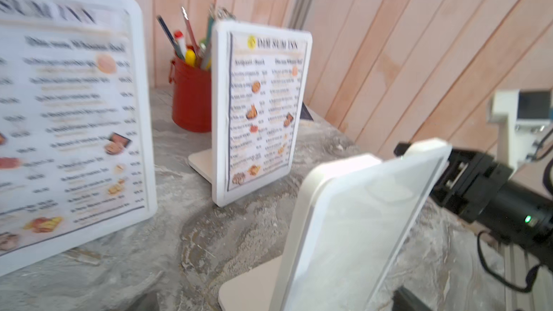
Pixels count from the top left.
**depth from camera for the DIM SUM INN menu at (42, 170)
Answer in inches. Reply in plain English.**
The range from the camera to the DIM SUM INN menu at (42, 170) is 7.8 inches.

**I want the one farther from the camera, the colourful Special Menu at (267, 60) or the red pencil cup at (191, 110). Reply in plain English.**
As for the colourful Special Menu at (267, 60) and the red pencil cup at (191, 110), the farther away is the red pencil cup.

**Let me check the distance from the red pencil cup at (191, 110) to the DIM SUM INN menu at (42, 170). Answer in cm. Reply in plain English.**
The straight-line distance between the red pencil cup at (191, 110) and the DIM SUM INN menu at (42, 170) is 24.3 centimeters.

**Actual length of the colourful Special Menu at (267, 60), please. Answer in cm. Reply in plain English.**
Physically, the colourful Special Menu at (267, 60) is about 18.8 centimeters in length.

